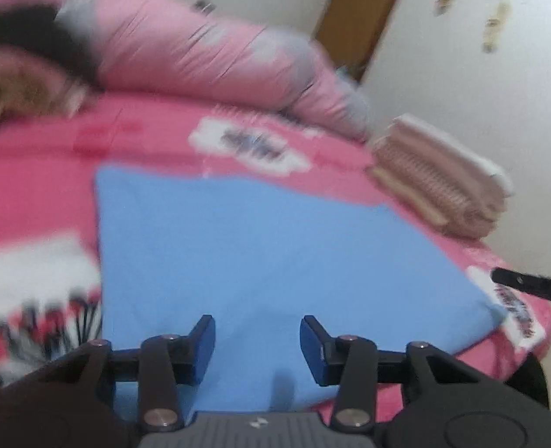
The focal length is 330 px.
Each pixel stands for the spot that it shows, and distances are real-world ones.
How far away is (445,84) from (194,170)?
1.703 metres

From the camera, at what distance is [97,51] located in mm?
501

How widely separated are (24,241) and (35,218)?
0.033 m

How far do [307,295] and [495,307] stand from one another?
318 millimetres

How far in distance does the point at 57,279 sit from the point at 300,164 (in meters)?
0.517

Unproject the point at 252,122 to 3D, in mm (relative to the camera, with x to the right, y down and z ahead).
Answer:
(-54, -250, 776)

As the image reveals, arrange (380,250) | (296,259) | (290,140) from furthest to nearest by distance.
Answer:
1. (290,140)
2. (380,250)
3. (296,259)

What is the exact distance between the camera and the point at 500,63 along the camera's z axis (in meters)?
1.230

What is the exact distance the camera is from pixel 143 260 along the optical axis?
21.3cm

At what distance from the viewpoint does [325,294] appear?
0.849 ft

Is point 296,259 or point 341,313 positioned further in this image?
point 296,259

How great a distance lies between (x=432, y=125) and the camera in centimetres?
161.7

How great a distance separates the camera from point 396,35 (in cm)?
182.7

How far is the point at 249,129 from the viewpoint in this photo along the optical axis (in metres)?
0.708

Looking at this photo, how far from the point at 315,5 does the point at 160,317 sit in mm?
3072

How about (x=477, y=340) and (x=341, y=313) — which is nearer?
(x=341, y=313)

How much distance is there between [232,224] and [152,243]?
8.9cm

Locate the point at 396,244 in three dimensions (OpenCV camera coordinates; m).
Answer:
(0.165, 0.026, 0.422)

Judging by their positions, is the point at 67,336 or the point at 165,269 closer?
the point at 67,336

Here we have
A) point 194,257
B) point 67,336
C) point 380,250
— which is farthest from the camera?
point 380,250

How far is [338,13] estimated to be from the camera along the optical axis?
2.306 meters

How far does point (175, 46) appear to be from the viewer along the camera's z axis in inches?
23.91

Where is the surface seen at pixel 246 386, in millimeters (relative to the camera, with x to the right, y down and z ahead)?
(-15, 87, 158)
